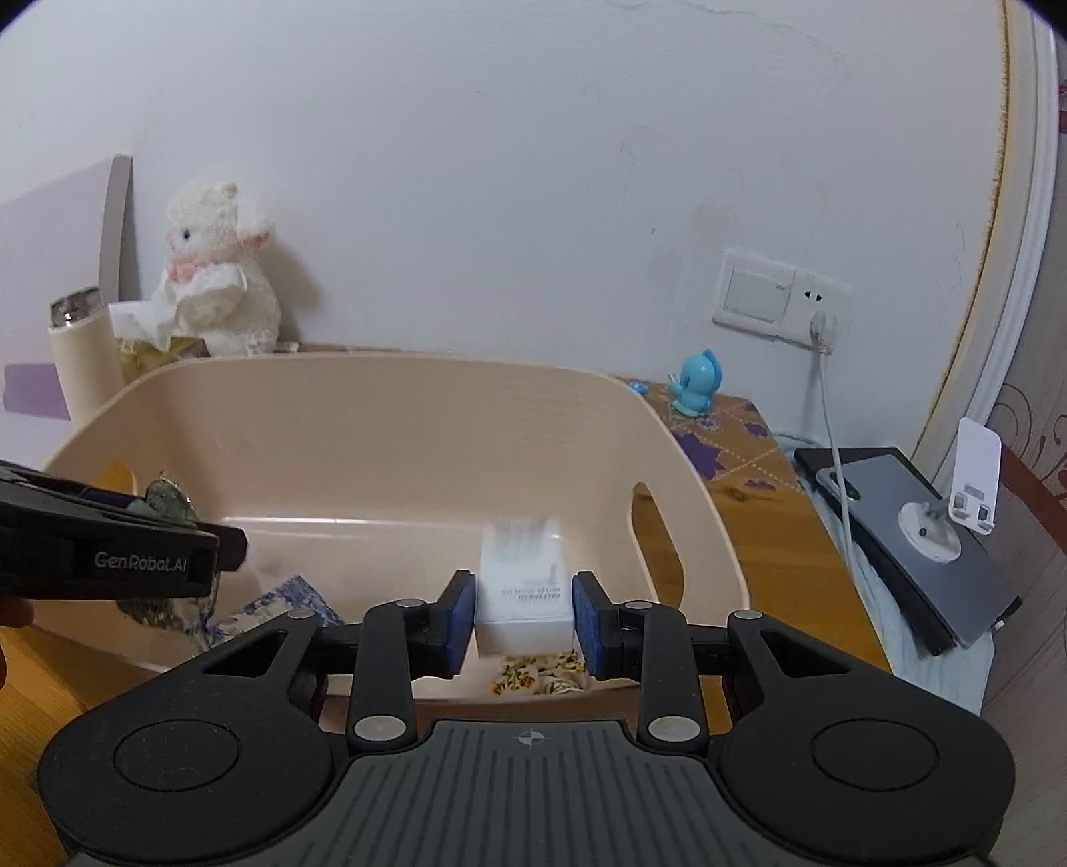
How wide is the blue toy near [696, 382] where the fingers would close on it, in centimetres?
4.5 centimetres

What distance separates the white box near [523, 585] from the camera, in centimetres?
13.5 centimetres

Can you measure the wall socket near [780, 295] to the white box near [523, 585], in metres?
0.524 metres

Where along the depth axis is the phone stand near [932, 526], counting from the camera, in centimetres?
44.1 centimetres

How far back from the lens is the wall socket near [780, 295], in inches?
19.8 inches

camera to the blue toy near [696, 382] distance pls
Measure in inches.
19.4 inches

